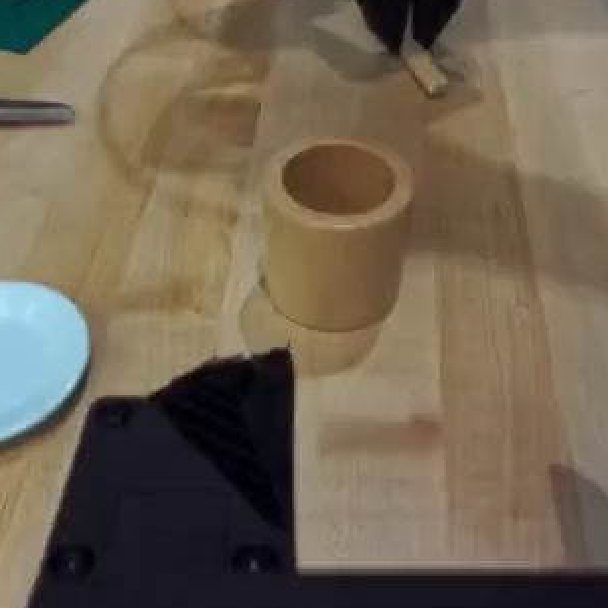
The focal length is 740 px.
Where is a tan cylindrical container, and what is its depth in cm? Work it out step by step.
Location: (339, 187)
Endpoints: (338, 140), (338, 329)
Size in pixels = 329 - 140 = 189 px
Physical size ≈ 7.6 cm
Depth = focal length * physical size / size in pixels = 740 * 7.6 / 189 = 29.8 cm
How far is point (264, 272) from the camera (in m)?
0.312
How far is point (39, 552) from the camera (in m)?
0.239
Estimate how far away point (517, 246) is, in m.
0.338
